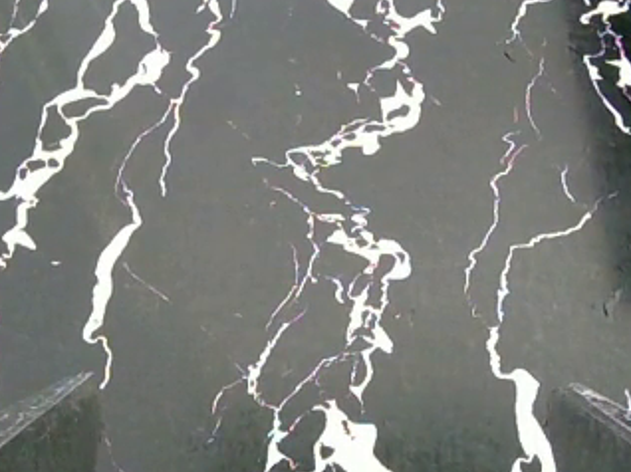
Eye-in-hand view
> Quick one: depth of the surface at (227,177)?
roughly 29.3 centimeters
